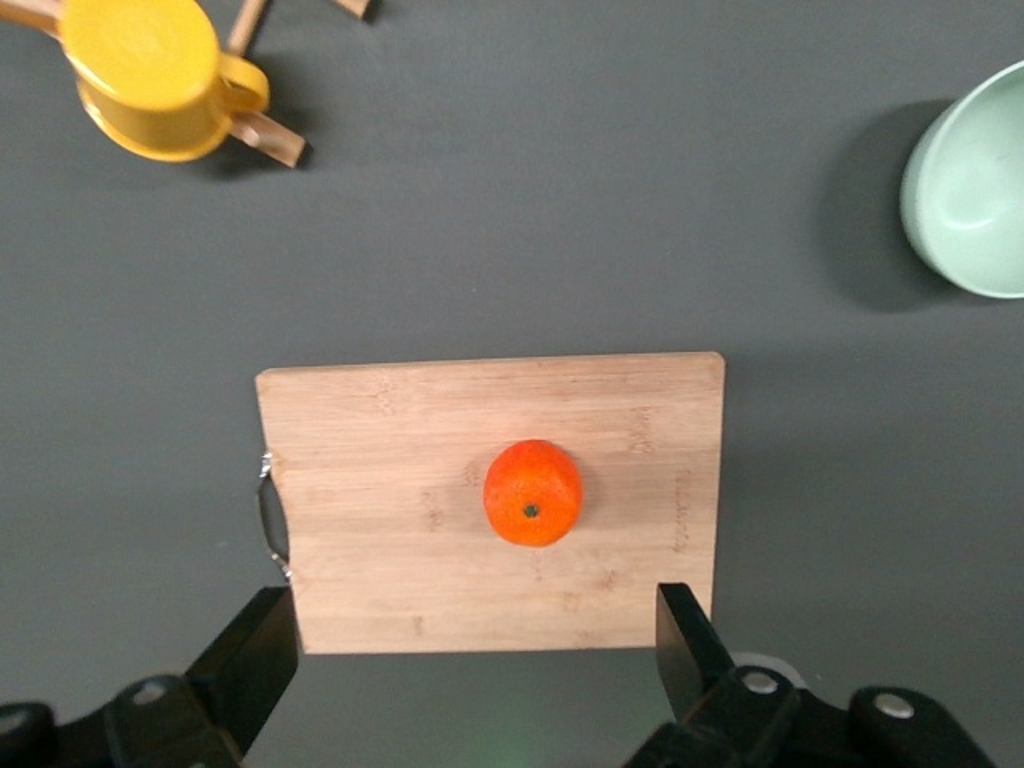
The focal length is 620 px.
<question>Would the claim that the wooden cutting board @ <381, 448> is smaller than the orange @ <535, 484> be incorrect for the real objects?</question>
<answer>yes</answer>
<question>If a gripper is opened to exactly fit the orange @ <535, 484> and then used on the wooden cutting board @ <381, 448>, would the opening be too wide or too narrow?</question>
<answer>too narrow</answer>
